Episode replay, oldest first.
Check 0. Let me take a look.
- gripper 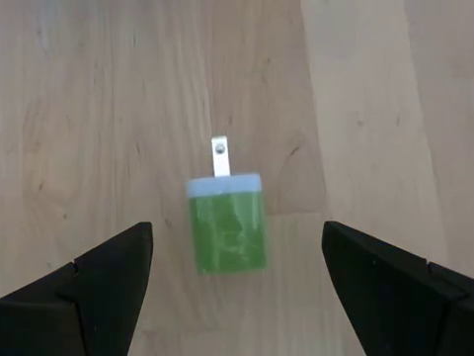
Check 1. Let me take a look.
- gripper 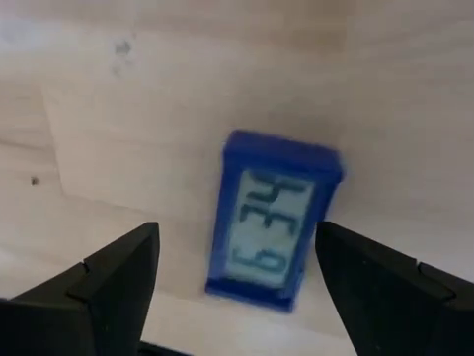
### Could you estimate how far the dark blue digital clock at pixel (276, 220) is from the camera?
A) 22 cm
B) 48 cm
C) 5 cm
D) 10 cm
D)

